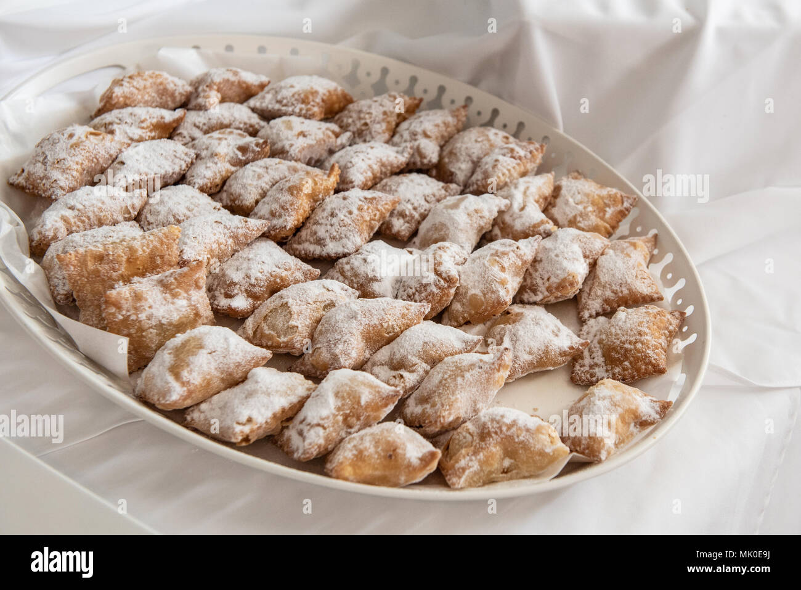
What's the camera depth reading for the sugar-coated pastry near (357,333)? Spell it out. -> Fifty-two centimetres
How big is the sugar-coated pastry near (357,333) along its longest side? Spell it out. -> Eight centimetres
